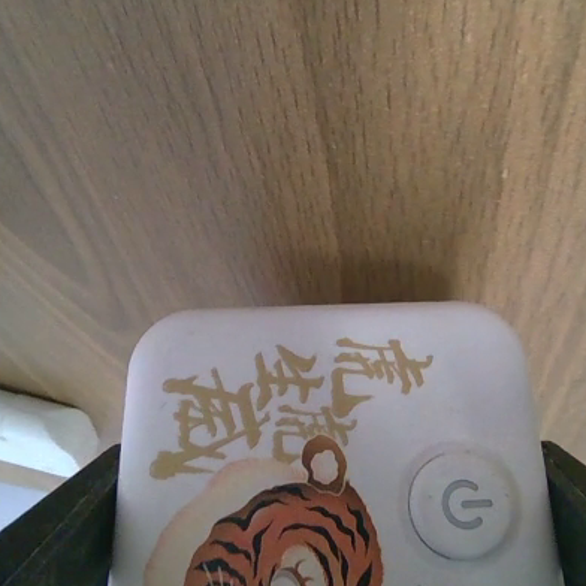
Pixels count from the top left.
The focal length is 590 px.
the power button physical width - 14 millimeters.
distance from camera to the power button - 73 millimeters.
